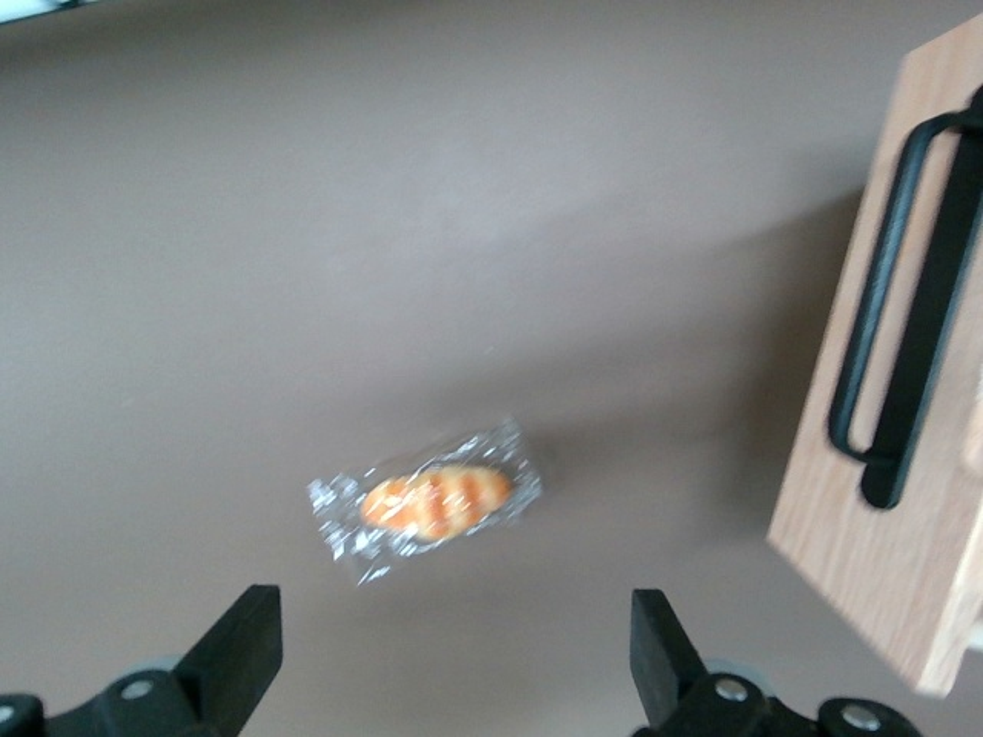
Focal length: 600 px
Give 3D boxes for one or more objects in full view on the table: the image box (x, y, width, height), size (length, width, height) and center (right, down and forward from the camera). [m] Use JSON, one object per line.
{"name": "plastic wrapped bread", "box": [309, 421, 233, 162], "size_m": [0.203, 0.099, 0.034], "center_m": [-0.058, 0.121, 0.530]}

